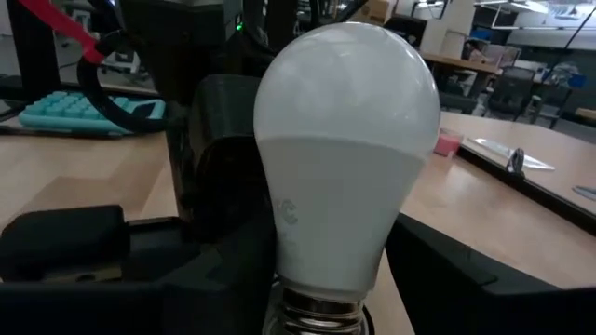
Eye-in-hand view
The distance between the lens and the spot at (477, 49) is 225 cm.
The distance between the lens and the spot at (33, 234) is 12 cm.
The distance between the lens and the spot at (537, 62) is 426 cm.
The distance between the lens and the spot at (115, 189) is 28 cm.
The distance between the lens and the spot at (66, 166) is 30 cm.
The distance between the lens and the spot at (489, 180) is 49 cm.
